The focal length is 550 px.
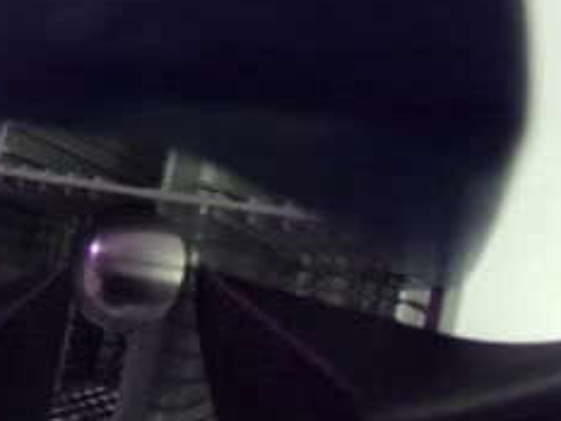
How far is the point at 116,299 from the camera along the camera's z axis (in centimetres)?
10.9

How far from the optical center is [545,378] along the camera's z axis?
0.05 metres

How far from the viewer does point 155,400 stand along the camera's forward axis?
0.407 feet

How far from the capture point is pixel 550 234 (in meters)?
0.20

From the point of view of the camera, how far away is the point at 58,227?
0.22 metres
